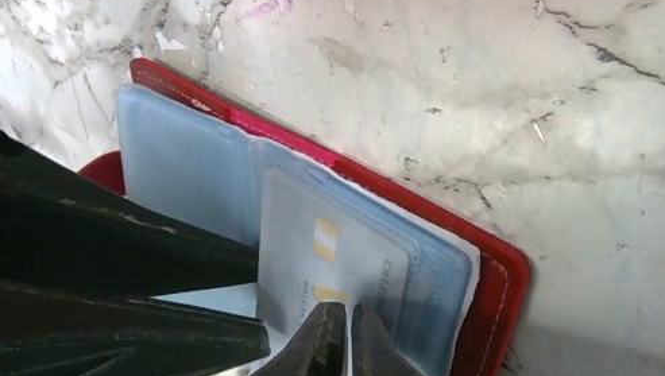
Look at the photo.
### Depth reading at the surface at column 604, row 369 (cm)? No need to be exact. Digits only.
11

### Tell me the distance from the viewpoint to the surface at column 0, row 194. (in cm) No need to be exact. Digits only.
15

### Which is closer to the camera if you compare the surface at column 171, row 279 and the surface at column 448, row 251?
surface at column 448, row 251

### When you look at this picture and think about how far things are from the camera, which would you say is nearer, the surface at column 167, row 353 or the surface at column 555, row 61?
surface at column 555, row 61

### Could you estimate how far the surface at column 270, row 216 is from the camera (cm)? No need to be exact. Digits only.
17

